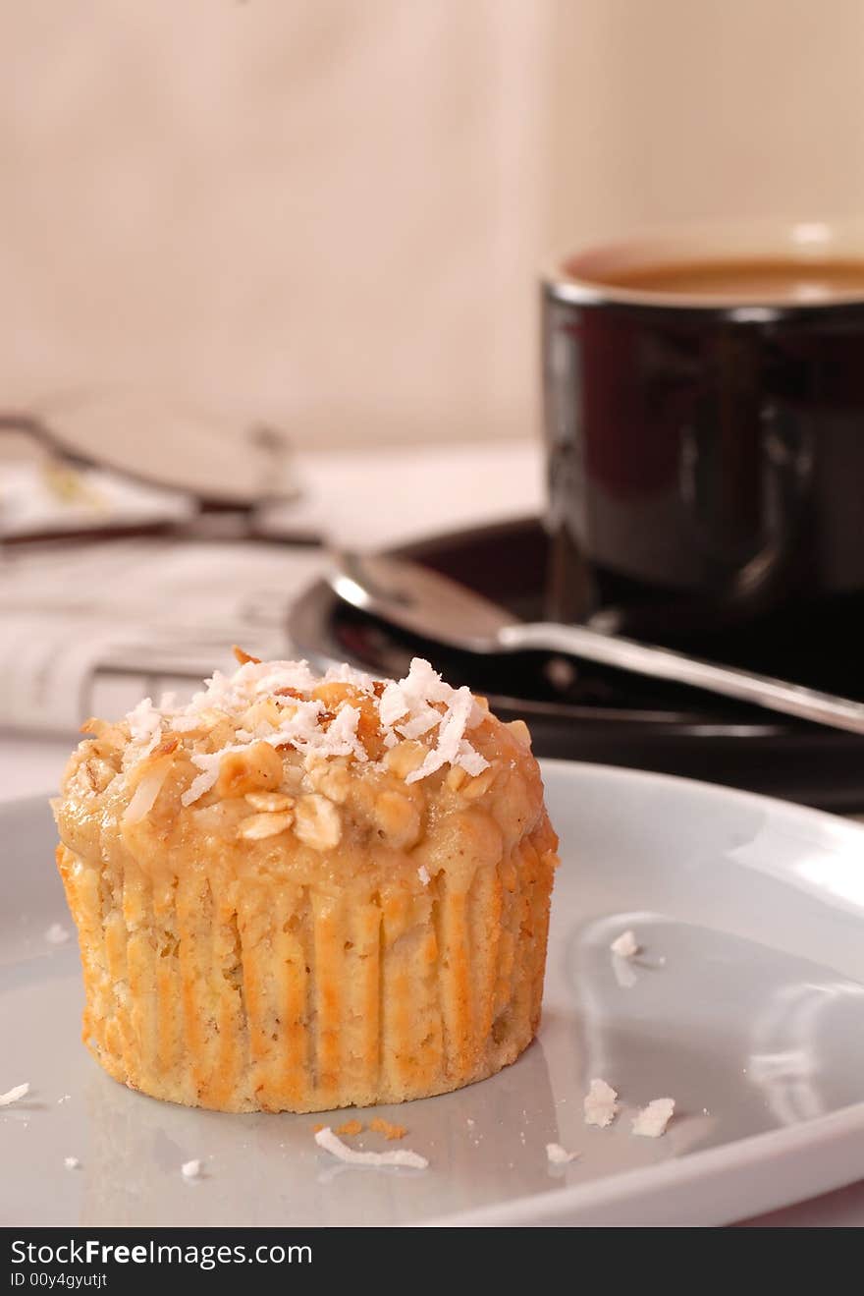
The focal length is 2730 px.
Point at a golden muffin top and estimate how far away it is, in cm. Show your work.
Position in the image: (300, 766)
Edge pixels: (64, 778), (530, 755)
Size in pixels = sqrt((530 - 64)^2 + (778 - 755)^2) = 467 px
Physical size: about 6.7 cm
Distance from the camera = focal length * physical size / size in pixels = 2730 * 6.7 / 467 = 39.2 cm
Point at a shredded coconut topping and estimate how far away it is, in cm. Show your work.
Position in the image: (309, 719)
Edge pixels: (131, 730), (483, 711)
Size in pixels = sqrt((483 - 131)^2 + (730 - 711)^2) = 353 px
Physical size: about 5.1 cm
Distance from the camera = focal length * physical size / size in pixels = 2730 * 5.1 / 353 = 39.4 cm
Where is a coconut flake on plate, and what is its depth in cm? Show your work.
Position in the image: (367, 1157)
Edge pixels: (315, 1141), (426, 1165)
Size in pixels = sqrt((426 - 315)^2 + (1165 - 1141)^2) = 114 px
Physical size: about 1.5 cm
Distance from the camera = focal length * physical size / size in pixels = 2730 * 1.5 / 114 = 35.9 cm
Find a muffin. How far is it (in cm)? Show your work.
Position in the image: (307, 890)
Edge pixels: (70, 898), (552, 878)
Size in pixels = sqrt((552 - 70)^2 + (898 - 878)^2) = 482 px
Physical size: about 6.8 cm
Distance from the camera = focal length * physical size / size in pixels = 2730 * 6.8 / 482 = 38.5 cm
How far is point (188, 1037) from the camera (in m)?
0.386
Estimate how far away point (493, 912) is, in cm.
39.3
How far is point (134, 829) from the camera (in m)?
0.383
